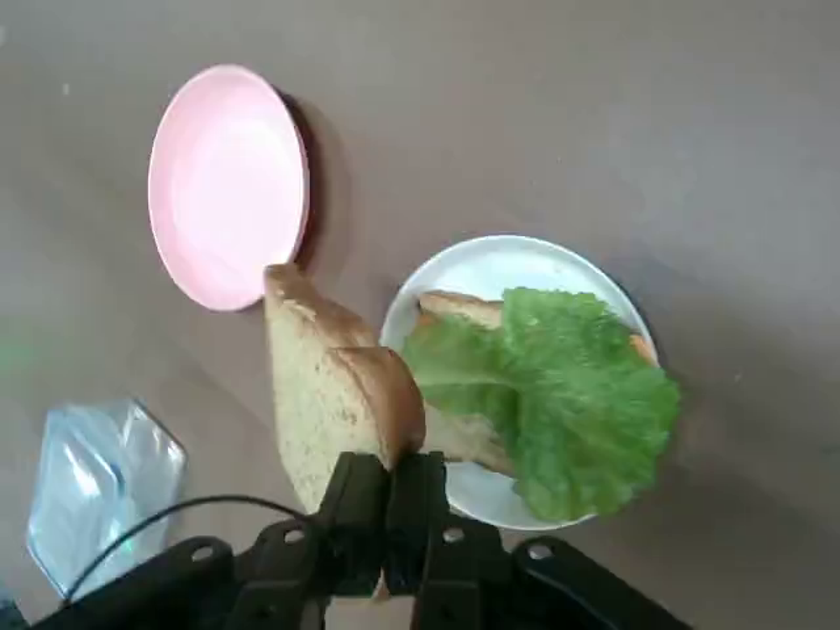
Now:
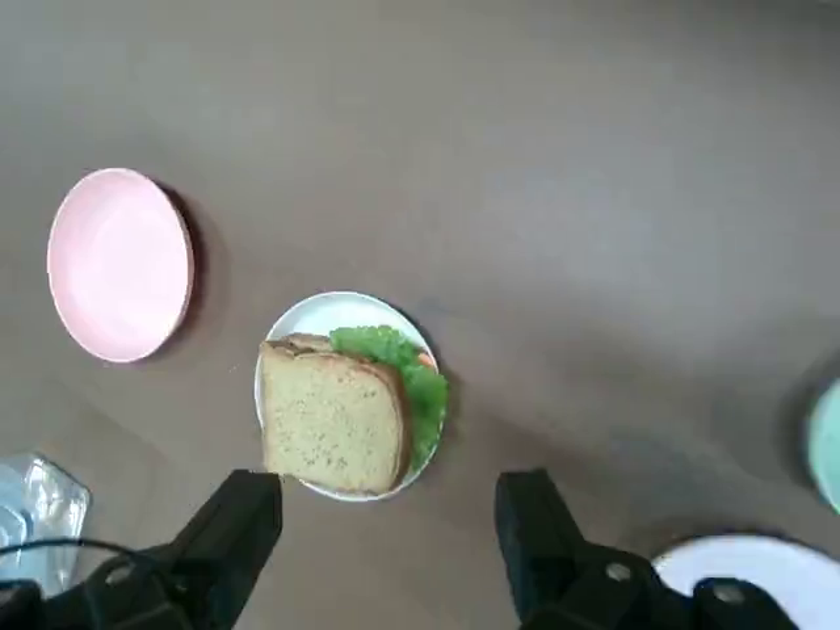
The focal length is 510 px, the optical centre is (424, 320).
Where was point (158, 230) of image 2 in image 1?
[271, 147]
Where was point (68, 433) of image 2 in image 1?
[166, 383]
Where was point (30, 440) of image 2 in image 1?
[128, 386]
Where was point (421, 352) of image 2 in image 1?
[636, 336]
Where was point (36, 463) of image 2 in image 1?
[134, 412]
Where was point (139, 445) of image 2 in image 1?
[237, 408]
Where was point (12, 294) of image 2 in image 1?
[117, 222]
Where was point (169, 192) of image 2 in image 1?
[285, 96]
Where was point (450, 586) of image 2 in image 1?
out of view
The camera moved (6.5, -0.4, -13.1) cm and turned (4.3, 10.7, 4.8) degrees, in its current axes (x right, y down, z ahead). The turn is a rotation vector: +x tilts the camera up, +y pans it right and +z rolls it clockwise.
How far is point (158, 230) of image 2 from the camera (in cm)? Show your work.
Match in image 1: (271, 147)
Lens distortion: small
Corrected for the turn = (271, 147) rotated by (-4.3, -10.7, -4.8) degrees = (151, 195)
Disparity in y = 195 − 230 = -35 px
Pixels from centre = 195 − 320 = -125 px
Depth = (focal length × move down − pixels from centre × move ahead) ÷ disparity = (510 × (-0.4) − (-125) × (-13.1)) ÷ (-35) = (-204 − 1637.5) ÷ (-35) = -1841.5 ÷ (-35) = 52.6 cm
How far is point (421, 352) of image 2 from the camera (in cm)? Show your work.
Match in image 1: (636, 336)
Lens distortion: small
Corrected for the turn = (636, 336) rotated by (-4.3, -10.7, -4.8) degrees = (534, 359)
Disparity in x = 534 − 421 = 113 px
Pixels from centre = 534 − 424 = 110 px
Depth = (focal length × move right − pixels from centre × move ahead) ÷ disparity = (510 × 6.5 − 110 × (-13.1)) ÷ 113 = (3315 − (-1441)) ÷ 113 = 4756 ÷ 113 = 42.1 cm
